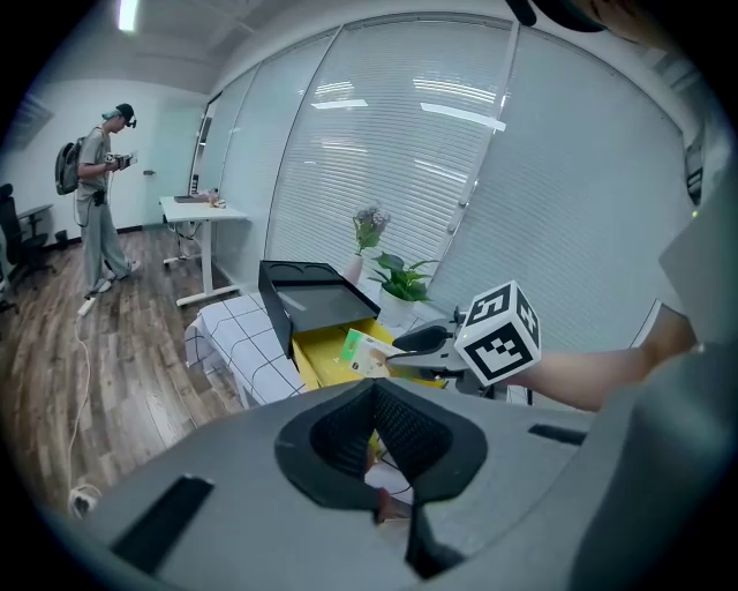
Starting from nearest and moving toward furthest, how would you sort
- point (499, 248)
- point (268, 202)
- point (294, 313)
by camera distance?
point (294, 313)
point (499, 248)
point (268, 202)

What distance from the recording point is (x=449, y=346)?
203 mm

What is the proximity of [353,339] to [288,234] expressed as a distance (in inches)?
38.24

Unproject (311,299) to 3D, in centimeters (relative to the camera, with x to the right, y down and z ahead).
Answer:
(-12.5, 1.0, 35.7)

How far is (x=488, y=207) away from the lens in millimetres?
538

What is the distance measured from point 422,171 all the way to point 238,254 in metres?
1.612

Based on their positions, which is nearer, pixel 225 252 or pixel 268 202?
pixel 268 202

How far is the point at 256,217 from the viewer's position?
1.108 metres

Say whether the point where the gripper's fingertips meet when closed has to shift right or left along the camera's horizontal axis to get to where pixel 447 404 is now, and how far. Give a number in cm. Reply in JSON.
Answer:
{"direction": "right", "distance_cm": 2.9}

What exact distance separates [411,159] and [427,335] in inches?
28.00

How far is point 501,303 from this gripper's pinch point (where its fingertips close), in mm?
133

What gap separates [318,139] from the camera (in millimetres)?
747

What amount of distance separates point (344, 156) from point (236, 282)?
5.007 ft

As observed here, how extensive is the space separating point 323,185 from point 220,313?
31.65 inches

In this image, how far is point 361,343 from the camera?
0.905 feet

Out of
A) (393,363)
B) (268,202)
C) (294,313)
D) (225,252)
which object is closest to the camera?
(393,363)

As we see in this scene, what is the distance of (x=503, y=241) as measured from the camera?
1.793 feet

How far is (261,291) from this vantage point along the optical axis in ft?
1.254

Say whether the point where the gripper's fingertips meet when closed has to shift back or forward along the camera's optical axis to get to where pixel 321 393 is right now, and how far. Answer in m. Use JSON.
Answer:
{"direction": "back", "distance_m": 0.023}

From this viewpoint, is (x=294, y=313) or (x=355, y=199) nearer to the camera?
(x=294, y=313)

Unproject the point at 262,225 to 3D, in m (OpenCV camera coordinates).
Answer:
(-0.785, -0.499, 1.091)

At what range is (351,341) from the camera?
29.3 cm

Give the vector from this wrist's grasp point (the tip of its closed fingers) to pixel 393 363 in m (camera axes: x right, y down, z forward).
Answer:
(0.024, 0.044, 0.128)

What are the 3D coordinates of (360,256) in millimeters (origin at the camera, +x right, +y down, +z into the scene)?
(-35, -124, 561)

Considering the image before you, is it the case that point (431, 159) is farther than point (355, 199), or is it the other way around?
point (355, 199)

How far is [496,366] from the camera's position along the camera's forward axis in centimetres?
14.2

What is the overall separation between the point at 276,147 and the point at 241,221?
67.8cm
